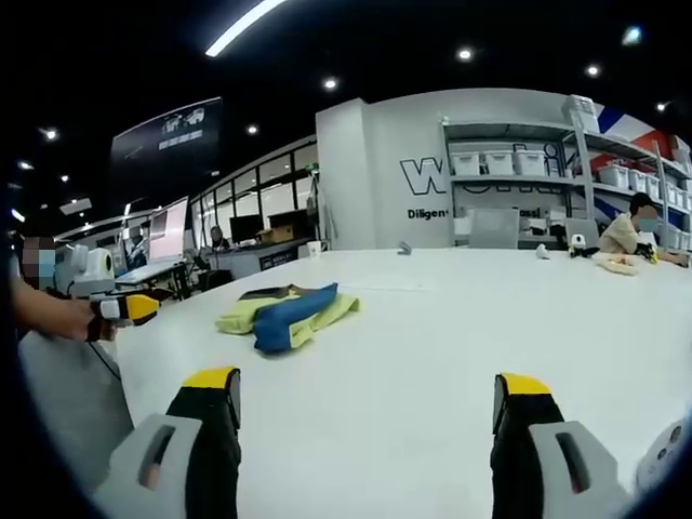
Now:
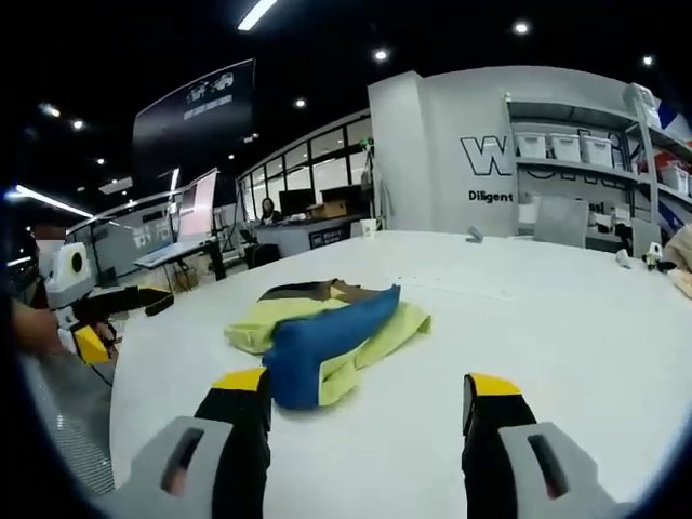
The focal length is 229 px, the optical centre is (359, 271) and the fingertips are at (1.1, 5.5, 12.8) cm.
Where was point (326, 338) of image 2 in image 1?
[292, 311]
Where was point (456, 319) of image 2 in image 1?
[379, 303]
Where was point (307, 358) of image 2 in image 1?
[280, 323]
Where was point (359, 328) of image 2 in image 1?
[312, 305]
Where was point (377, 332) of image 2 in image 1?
[324, 309]
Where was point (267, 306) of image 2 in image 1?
[245, 303]
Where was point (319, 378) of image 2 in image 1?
[289, 333]
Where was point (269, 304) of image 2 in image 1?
[246, 302]
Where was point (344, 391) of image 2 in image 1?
[304, 340]
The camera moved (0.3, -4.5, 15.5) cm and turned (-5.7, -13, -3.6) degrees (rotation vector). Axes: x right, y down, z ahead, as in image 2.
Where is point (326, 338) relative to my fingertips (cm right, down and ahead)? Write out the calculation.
Same point in image 1: (292, 311)
Lens distortion: small
Without the rotation = (292, 311) rotated by (5.7, 13, 3.6) degrees = (345, 284)
Parallax in y = 284 - 338 = -54 px
Pixels from centre = 284 - 271 = 13 px
Depth = (focal length * move down - pixels from centre * move ahead) / parallax = (229 * (-4.5) - 13 * 15.5) / (-54) = (-1030.5 - 201.5) / (-54) = -1232 / (-54) = 22.8 cm
Right of the camera ≈ -3.4 cm
Down from the camera ≈ 6.9 cm
Offset = (right, down, depth) - fingertips = (-3.4, 6.9, 22.8) - (1.1, 5.5, 12.8) = (-4.5, 1.4, 10.0) cm
Would closing now pinch that exact spot? no
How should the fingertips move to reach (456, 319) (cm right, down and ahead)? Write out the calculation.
Same point in image 1: (379, 303)
Lens distortion: too large to triangulate
Estimated depth ≈ 31.1 cm
Right of the camera ≈ 14.3 cm
Down from the camera ≈ 7.1 cm
Offset = (right, down, depth) - fingertips = (14.3, 7.1, 31.1) - (1.1, 5.5, 12.8) = (13.2, 1.6, 18.3) cm
Would closing now pinch that exact spot? no
